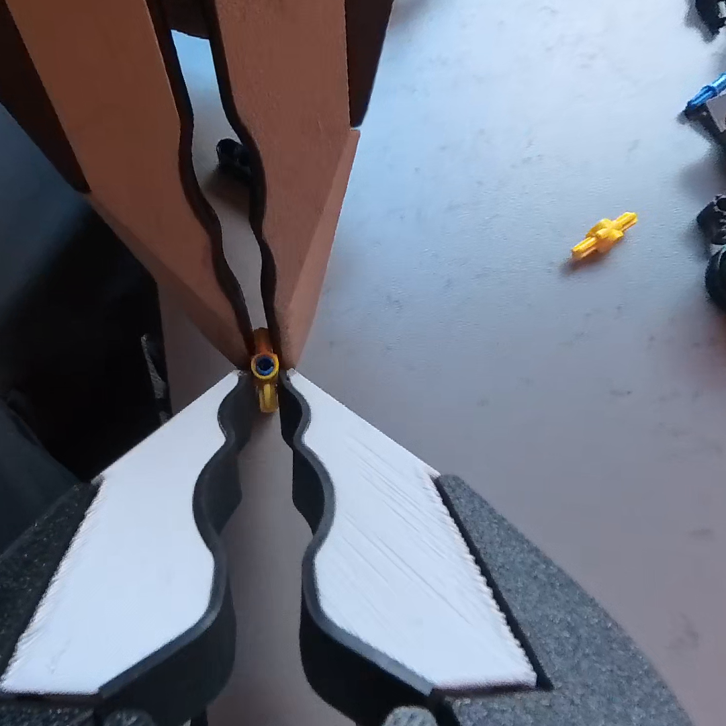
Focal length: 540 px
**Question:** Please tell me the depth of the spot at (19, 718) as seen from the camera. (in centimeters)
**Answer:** The camera is 4.9 centimeters from the spot at (19, 718).

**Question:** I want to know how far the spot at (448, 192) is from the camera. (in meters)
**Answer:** The spot at (448, 192) sits about 0.205 meters away.

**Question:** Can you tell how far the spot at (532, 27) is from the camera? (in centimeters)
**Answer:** It's about 23.4 centimeters away.

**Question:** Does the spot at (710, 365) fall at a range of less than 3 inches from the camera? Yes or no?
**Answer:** No

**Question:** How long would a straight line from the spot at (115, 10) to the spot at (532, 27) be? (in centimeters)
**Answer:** Around 17.7 centimeters, point to point.

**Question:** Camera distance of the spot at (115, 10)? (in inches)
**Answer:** I'd say 4.1 inches.

